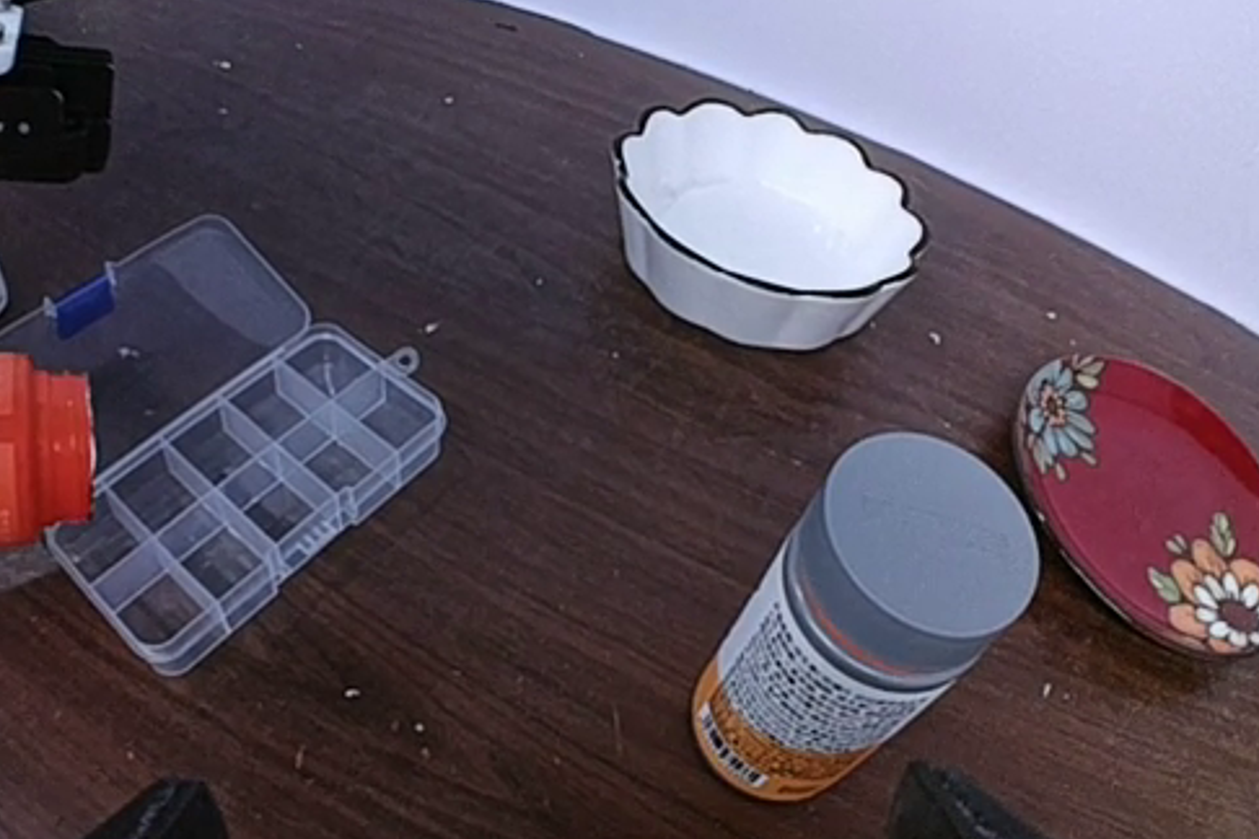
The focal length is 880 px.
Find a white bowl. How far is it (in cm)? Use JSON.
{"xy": [765, 229], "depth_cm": 40.3}
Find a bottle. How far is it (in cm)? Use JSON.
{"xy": [907, 563], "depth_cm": 16.0}
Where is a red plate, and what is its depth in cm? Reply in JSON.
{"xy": [1156, 501], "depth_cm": 31.2}
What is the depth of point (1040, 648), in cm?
26.8
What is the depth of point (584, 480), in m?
0.300
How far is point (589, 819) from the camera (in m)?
0.219
